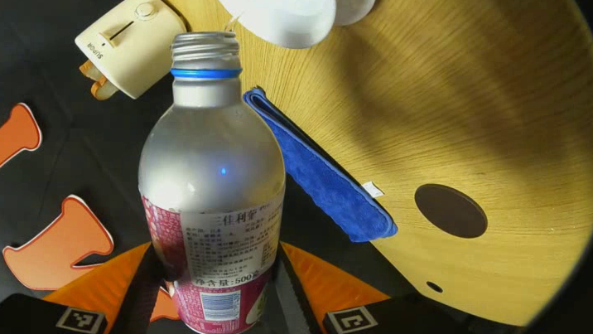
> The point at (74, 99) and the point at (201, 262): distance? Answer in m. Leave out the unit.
0.540
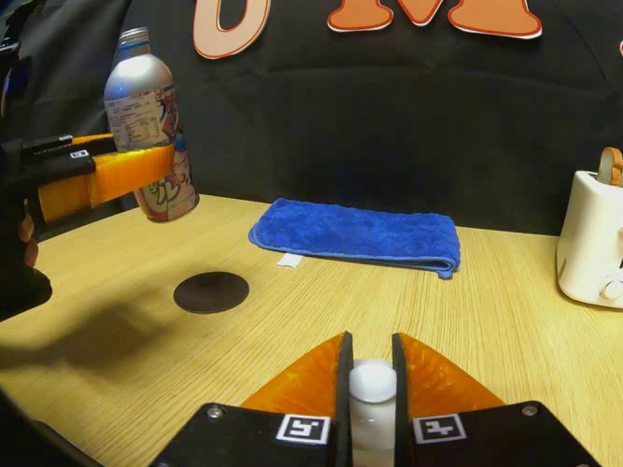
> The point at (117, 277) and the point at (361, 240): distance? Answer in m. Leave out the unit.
0.391
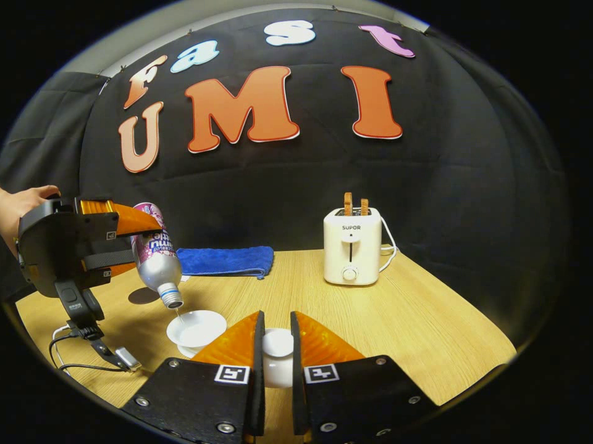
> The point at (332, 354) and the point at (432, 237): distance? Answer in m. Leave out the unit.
0.658
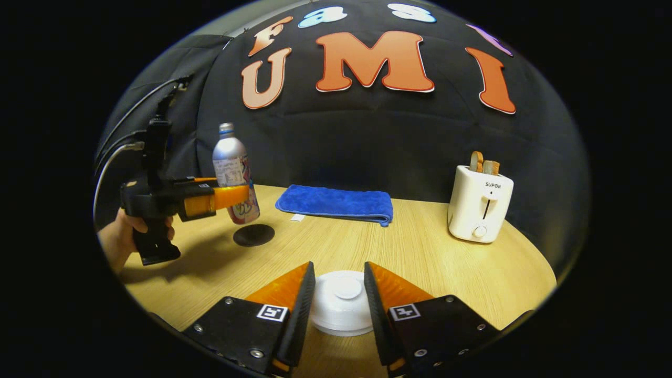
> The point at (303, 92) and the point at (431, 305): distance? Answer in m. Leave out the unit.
0.660
